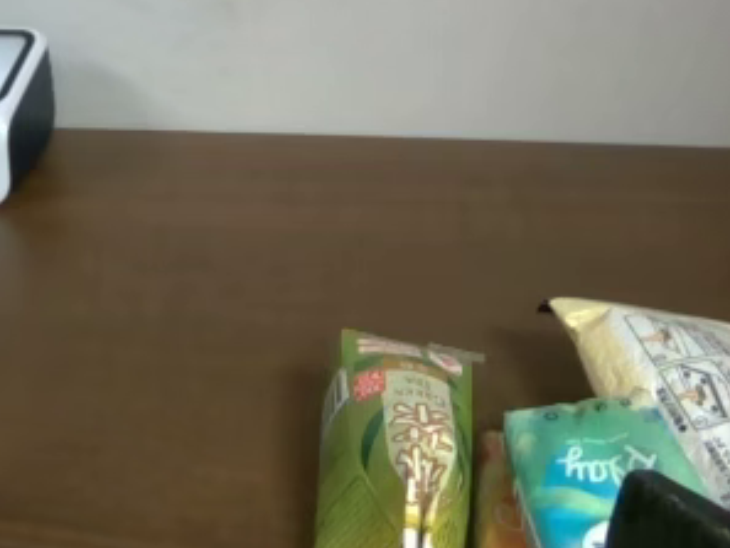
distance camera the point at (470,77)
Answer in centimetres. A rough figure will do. 61cm.
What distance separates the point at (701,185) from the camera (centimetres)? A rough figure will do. 58cm.
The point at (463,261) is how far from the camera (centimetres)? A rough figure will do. 48cm.
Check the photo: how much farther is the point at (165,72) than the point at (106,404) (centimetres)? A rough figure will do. 24cm.
